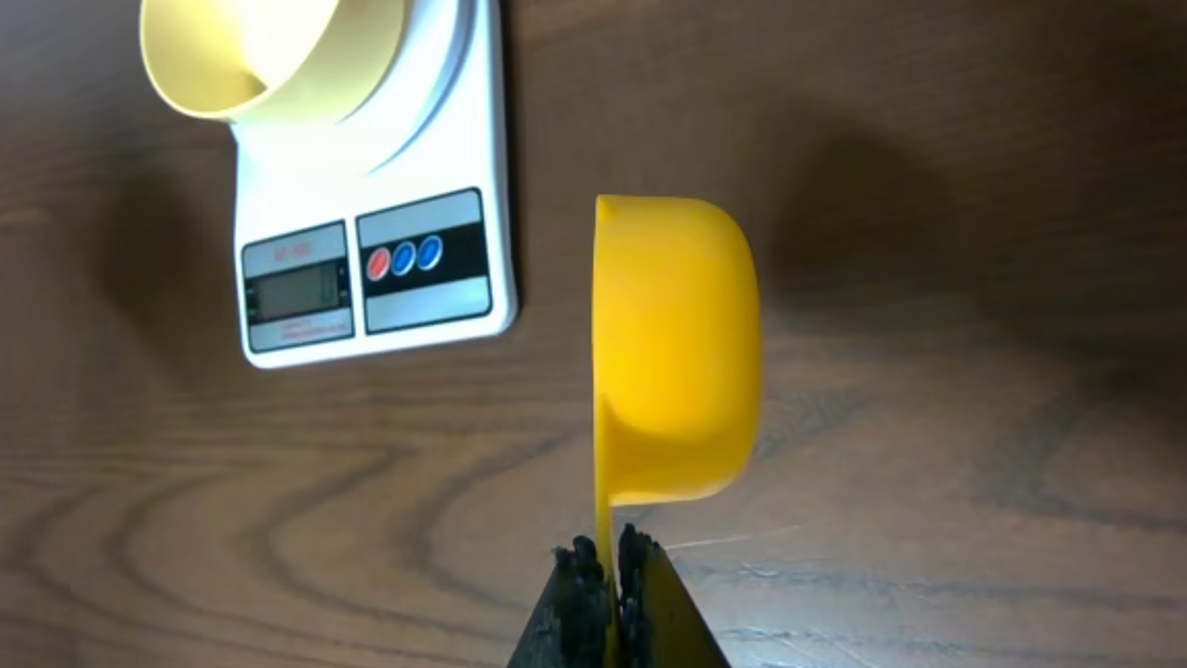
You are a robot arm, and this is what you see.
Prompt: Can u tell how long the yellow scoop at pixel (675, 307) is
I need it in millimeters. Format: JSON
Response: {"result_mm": 50}

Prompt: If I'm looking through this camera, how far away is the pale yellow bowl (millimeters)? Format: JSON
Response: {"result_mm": 308}

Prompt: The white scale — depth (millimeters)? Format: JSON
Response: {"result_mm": 301}

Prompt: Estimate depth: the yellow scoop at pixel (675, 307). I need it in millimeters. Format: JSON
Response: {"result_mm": 100}

